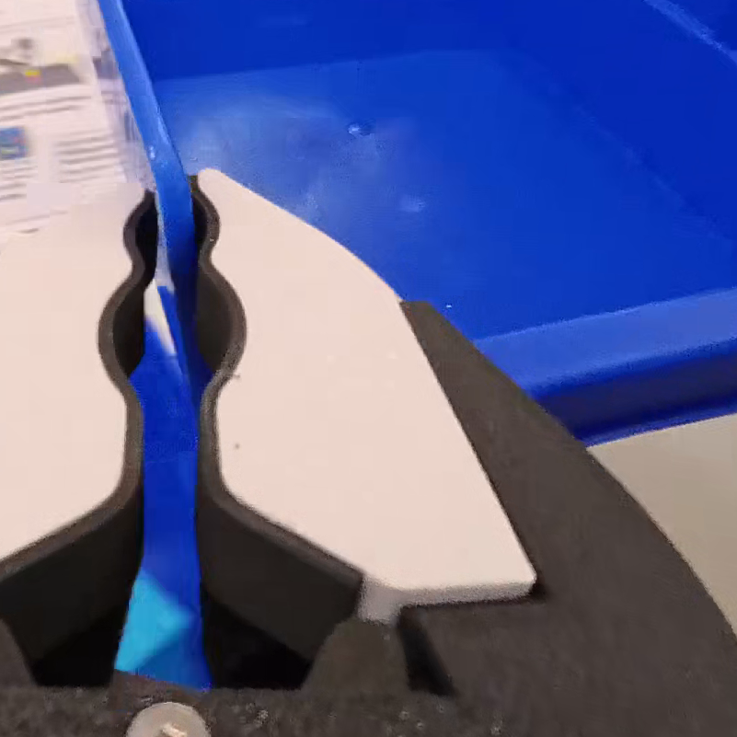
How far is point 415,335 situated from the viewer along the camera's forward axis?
0.095m

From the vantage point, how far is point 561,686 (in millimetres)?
67

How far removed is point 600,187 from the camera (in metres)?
0.281

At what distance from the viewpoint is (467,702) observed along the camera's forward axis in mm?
64

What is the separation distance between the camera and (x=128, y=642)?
0.313 m

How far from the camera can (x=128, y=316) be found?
9.4 cm

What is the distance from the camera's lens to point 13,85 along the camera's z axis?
45.5 centimetres

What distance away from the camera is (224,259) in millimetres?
100
